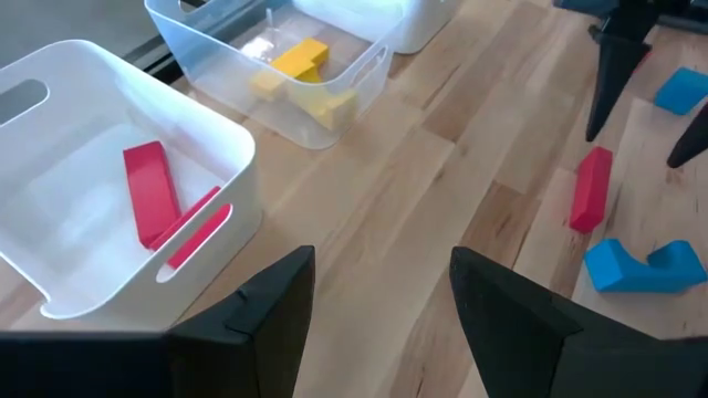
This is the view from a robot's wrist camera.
The end effector points straight at the blue block at pixel (675, 271) after shifting 20.6cm to the right and 7.1cm down.
The along-axis distance from the fingertips to the blue block at pixel (675, 271) works out to 11.5cm.
